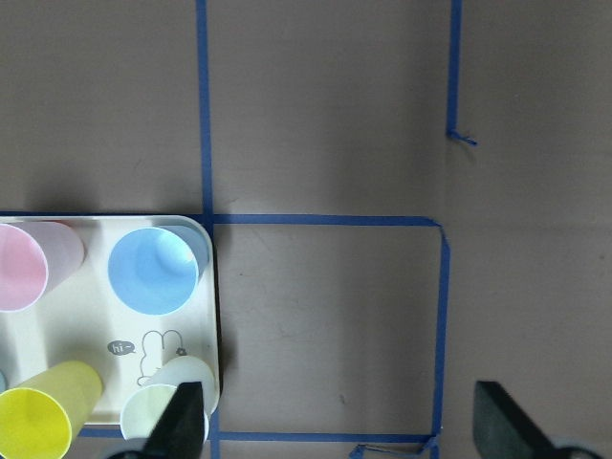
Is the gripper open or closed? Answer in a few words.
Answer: It is open.
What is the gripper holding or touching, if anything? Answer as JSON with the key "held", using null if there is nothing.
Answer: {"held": null}
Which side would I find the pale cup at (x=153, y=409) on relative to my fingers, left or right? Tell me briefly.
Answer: Left, that's it.
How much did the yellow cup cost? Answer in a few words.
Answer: Can't tell from the photo.
